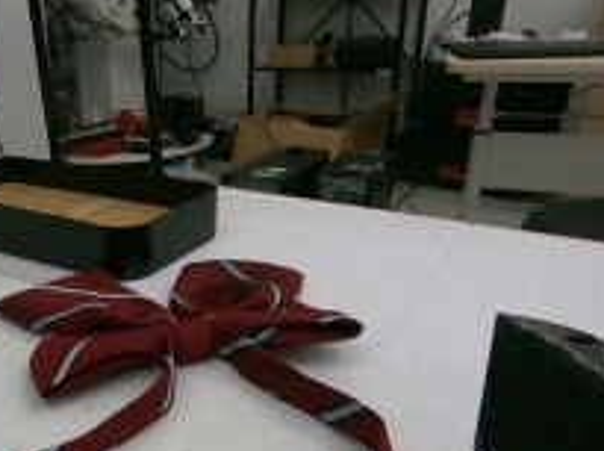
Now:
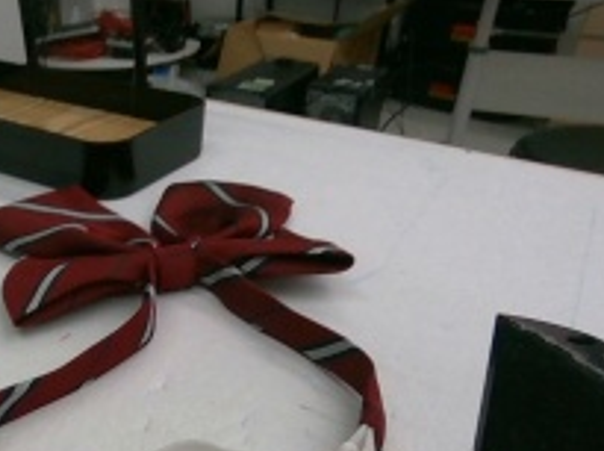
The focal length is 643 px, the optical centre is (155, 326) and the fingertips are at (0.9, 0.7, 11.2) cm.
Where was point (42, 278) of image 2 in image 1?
[67, 353]
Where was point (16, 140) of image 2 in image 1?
[42, 228]
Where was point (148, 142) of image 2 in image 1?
[164, 227]
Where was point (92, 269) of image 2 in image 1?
[114, 343]
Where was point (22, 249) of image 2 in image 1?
[47, 327]
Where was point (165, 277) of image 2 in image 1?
[183, 349]
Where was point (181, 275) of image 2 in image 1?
[198, 346]
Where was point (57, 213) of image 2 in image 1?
[80, 294]
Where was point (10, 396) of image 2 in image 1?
out of view
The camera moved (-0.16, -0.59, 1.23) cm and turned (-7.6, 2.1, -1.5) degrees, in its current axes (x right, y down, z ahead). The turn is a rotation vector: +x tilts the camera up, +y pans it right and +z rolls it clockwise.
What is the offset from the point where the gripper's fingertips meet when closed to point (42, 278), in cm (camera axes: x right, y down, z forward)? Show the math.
Same point in image 1: (67, 353)
Lens distortion: small
With the camera's turn undone = (67, 353) rotated by (7.6, -2.1, 1.5) degrees = (43, 265)
Disparity in y = 265 - 278 = -13 px
Pixels from centre = 265 - 326 = -61 px
Depth = (focal length * move down - pixels from centre * move ahead) / disparity = (643 * (-0.59) - (-61) * 1.23) / (-13) = (-379.37 - (-75.03)) / (-13) = -304.34 / (-13) = 23.4 cm
Right of the camera = (x - centre x) * depth / focal length = (42 - 155) * 23.4 / 643 = -4.1 cm
Down from the camera = (y - centre y) * depth / focal length = (278 - 326) * 23.4 / 643 = -1.7 cm
From the fingertips = (right, down, depth) - fingertips = (-4.1, -1.7, 23.4) - (0.9, 0.7, 11.2) = (-5.0, -2.4, 12.2) cm
Would closing now pinch that exact spot? no
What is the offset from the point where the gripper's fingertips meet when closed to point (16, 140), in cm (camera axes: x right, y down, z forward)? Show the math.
Same point in image 1: (42, 228)
Lens distortion: small
With the camera's turn undone = (42, 228) rotated by (7.6, -2.1, 1.5) degrees = (18, 134)
Disparity in y = 134 - 140 = -6 px, too small to triangulate
Depth by eye ~ 32.9 cm
Right of the camera = (x - centre x) * depth / focal length = (16 - 155) * 32.9 / 643 = -7.1 cm
Down from the camera = (y - centre y) * depth / focal length = (140 - 326) * 32.9 / 643 = -9.5 cm
From the fingertips = (right, down, depth) - fingertips = (-7.1, -9.5, 32.9) - (0.9, 0.7, 11.2) = (-8.0, -10.2, 21.7) cm
Would closing now pinch that exact spot? no
